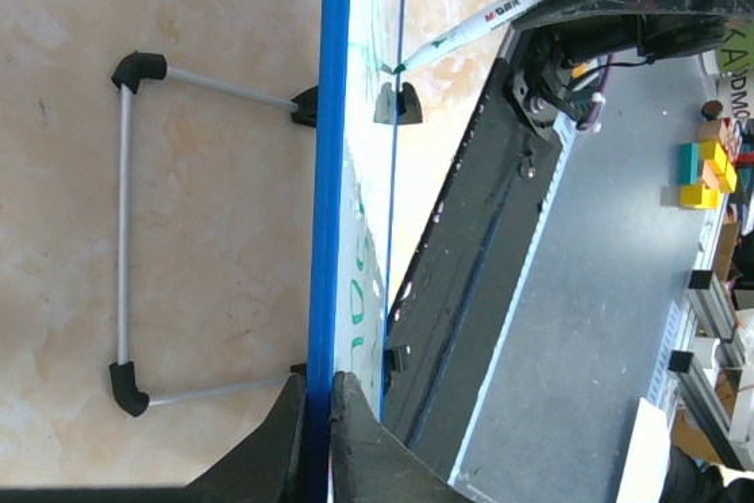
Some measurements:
[request] What lateral correction lines the TCP up with the marker?
[reply] Maybe 5.1 centimetres right.
[request] Given the gripper's current pointing direction, how far ahead of the fingertips is the marker?
[reply] 19.0 centimetres from the fingertips.
